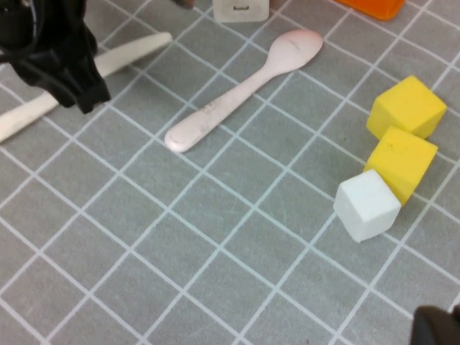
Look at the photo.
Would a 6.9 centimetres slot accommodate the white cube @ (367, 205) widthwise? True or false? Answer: true
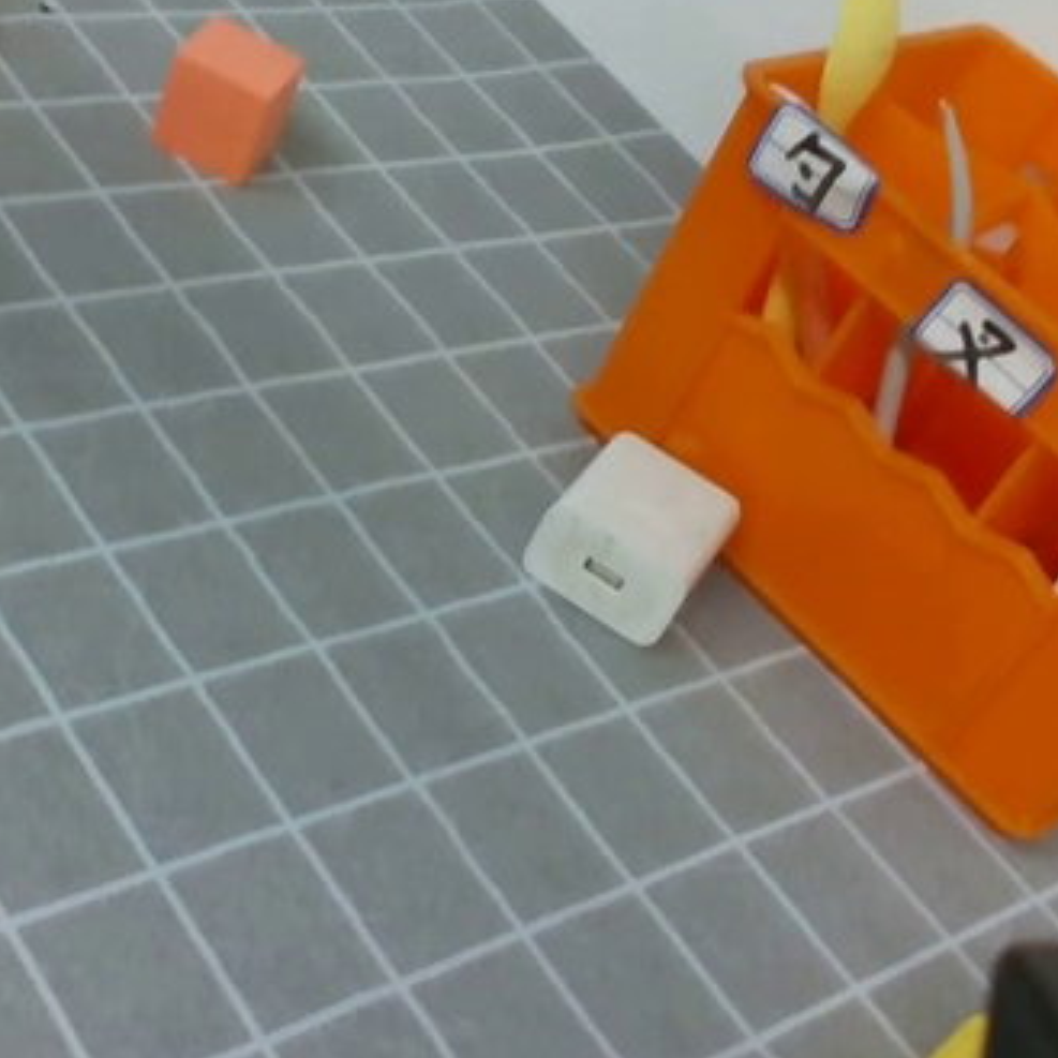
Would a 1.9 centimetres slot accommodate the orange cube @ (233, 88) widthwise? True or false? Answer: false
